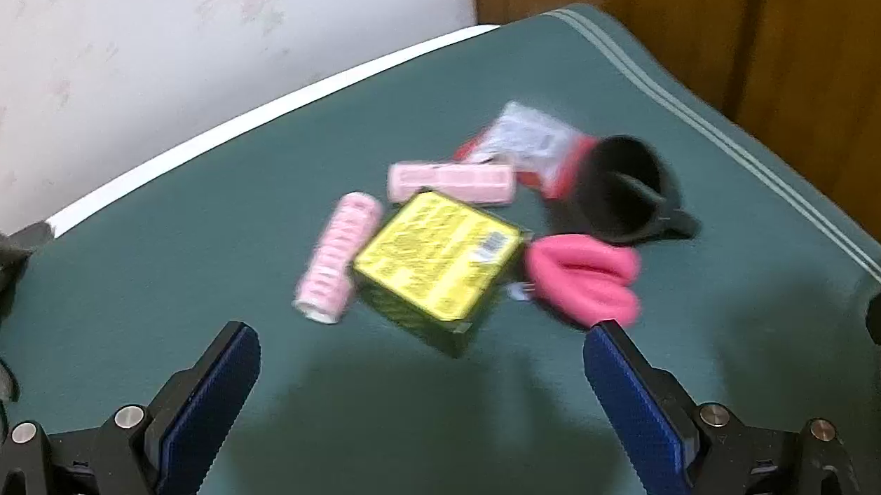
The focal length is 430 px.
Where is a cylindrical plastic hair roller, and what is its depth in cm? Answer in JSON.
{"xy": [322, 294], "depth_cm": 19.4}
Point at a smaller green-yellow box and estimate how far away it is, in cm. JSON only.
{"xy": [431, 269], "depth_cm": 18.3}
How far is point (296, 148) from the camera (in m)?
0.28
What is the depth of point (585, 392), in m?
0.16
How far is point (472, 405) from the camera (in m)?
0.17
